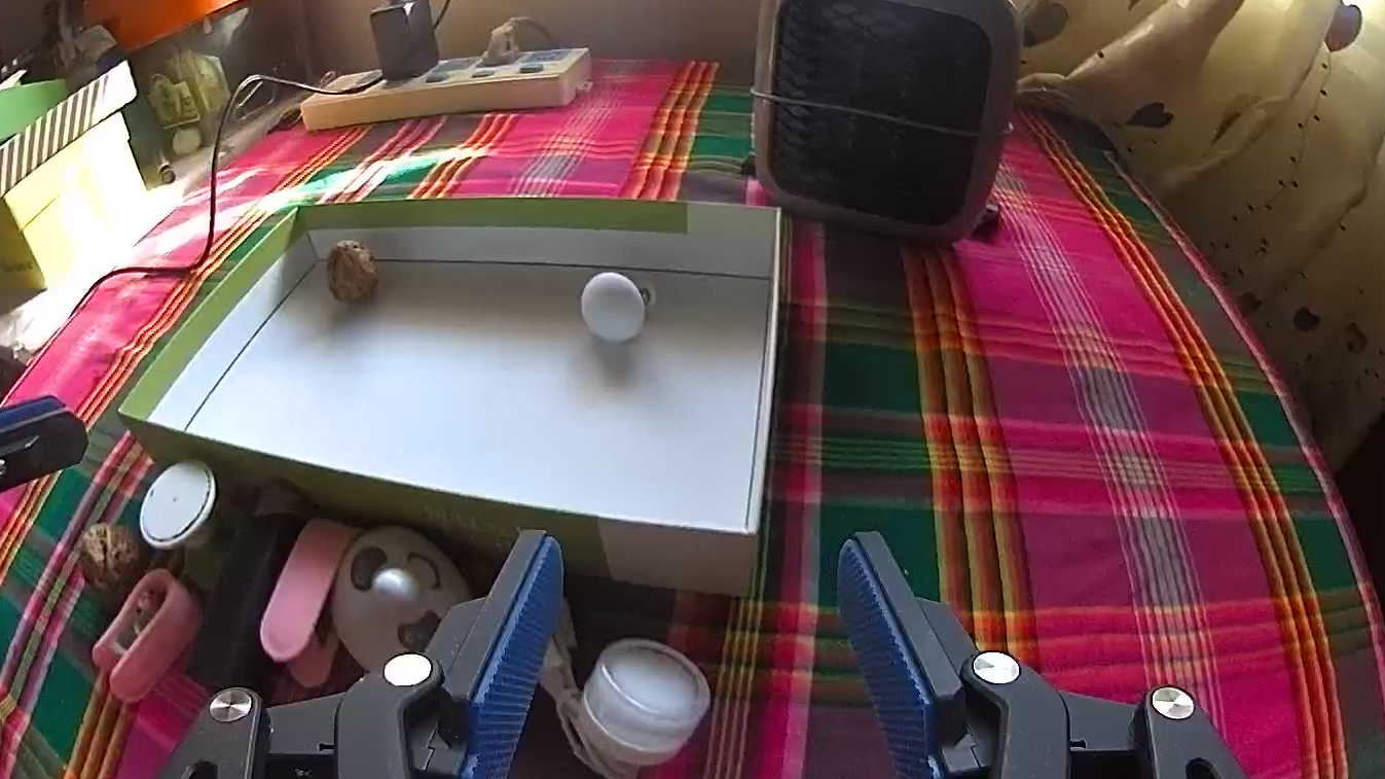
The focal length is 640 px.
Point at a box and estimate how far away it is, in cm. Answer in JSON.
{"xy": [462, 408], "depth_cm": 21.8}
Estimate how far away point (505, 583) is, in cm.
9.8
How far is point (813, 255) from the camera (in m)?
0.282
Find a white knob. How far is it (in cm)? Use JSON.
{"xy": [610, 306], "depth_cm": 22.8}
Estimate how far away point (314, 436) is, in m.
0.208
